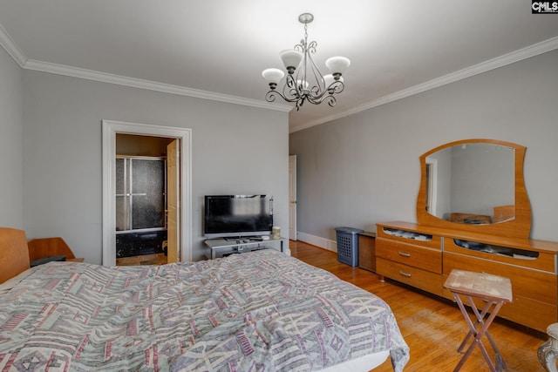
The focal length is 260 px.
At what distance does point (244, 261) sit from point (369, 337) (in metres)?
1.17

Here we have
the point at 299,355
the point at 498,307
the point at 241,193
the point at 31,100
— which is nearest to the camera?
the point at 299,355

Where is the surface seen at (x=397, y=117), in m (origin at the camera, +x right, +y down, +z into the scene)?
(1.80, -1.05, 4.02)

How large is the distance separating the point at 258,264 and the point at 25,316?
1389 millimetres

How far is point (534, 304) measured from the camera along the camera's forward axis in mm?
2322

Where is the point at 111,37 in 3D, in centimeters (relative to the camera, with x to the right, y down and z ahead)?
(-155, -137, 244)

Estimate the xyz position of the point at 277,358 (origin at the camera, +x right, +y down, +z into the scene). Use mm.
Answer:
(-6, 745, 1140)

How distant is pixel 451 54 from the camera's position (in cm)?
278

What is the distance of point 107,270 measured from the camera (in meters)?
2.00

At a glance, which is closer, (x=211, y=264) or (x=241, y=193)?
(x=211, y=264)

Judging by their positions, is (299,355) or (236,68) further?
(236,68)

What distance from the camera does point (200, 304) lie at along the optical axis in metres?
1.54

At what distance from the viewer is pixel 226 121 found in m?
4.04

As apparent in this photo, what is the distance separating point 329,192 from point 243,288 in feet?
12.8

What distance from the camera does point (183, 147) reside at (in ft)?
12.2

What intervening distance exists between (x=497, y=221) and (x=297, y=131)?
4.28m

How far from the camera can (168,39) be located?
2.46m

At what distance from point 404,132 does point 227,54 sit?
2.74 meters

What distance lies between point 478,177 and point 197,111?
3741 millimetres

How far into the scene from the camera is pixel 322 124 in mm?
5484

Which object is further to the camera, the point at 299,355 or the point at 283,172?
the point at 283,172

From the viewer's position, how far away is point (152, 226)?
5305mm

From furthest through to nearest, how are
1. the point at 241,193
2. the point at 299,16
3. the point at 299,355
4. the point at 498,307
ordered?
the point at 241,193 > the point at 299,16 > the point at 498,307 > the point at 299,355
